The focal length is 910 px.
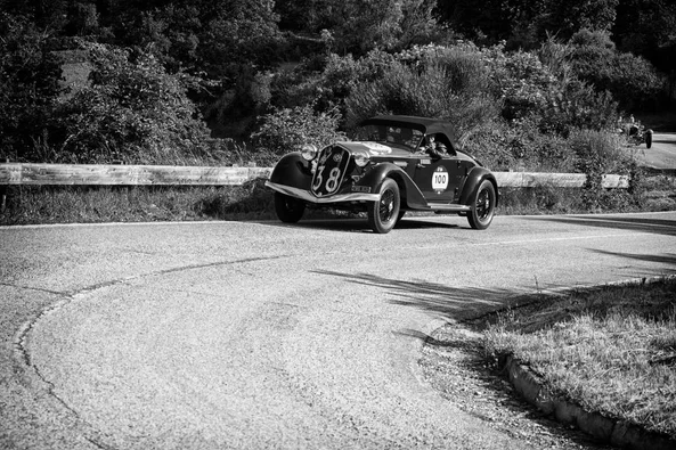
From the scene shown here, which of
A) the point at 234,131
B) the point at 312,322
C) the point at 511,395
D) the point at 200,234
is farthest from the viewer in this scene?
the point at 234,131

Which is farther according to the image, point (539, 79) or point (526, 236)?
point (539, 79)

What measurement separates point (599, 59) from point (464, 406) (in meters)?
62.6

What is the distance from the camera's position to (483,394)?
19.2 ft

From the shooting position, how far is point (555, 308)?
831 centimetres

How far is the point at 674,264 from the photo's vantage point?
41.3 ft

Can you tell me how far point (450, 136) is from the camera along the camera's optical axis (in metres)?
15.4

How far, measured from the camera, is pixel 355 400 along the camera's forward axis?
5317 millimetres

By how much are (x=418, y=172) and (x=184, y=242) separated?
4.89 metres

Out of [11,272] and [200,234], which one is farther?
[200,234]

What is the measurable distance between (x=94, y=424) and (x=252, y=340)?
209 centimetres

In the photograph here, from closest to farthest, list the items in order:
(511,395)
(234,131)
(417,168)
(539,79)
(511,395), (417,168), (539,79), (234,131)

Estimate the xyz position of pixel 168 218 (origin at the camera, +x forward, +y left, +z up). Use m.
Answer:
(13.63, 2.54, 0.10)

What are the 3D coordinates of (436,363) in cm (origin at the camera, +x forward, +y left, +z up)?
(652, -70, -99)

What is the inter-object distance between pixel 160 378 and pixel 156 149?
11.0 metres

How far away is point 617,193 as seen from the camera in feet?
77.9

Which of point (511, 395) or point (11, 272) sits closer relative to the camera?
point (511, 395)

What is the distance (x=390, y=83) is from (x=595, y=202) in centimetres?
720

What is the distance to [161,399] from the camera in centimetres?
502

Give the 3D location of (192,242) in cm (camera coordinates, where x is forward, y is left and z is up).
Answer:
(1084, 173, -20)

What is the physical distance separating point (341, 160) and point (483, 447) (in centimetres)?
927

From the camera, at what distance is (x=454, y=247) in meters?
12.6

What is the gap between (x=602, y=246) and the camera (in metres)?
14.2
